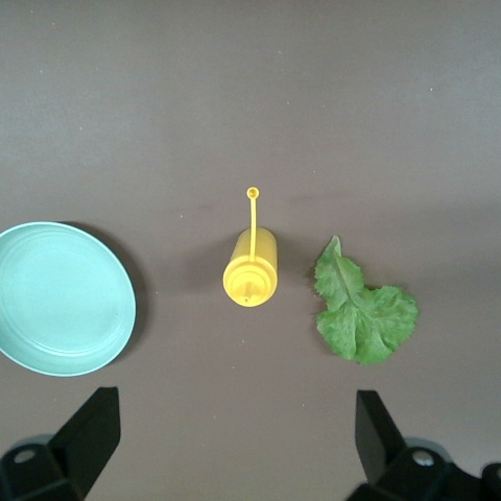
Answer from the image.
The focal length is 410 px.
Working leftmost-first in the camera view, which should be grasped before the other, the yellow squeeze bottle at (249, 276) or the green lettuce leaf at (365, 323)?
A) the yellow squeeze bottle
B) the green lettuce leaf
A
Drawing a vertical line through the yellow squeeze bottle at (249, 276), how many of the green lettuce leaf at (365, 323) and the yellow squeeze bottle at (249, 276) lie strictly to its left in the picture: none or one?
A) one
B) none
B
